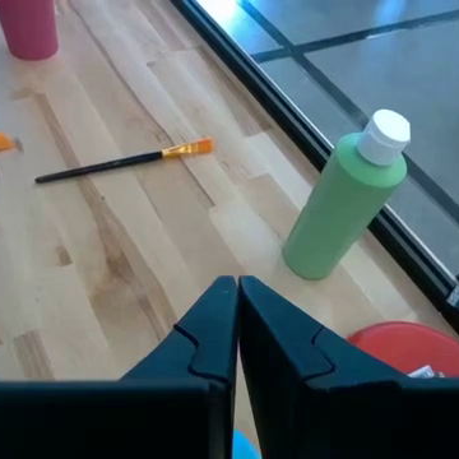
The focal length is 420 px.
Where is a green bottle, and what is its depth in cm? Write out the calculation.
Pixel: (365, 170)
Edges: (322, 174), (375, 214)
Size in pixels = √((375 − 322)² + (214 − 174)²) = 66 px
True size ≈ 4.6 cm
Distance = focal length × true size ÷ size in pixels = 420 × 4.6 ÷ 66 = 29.3 cm
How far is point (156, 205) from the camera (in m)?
0.40
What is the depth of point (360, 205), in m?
0.28
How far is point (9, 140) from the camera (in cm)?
42.4
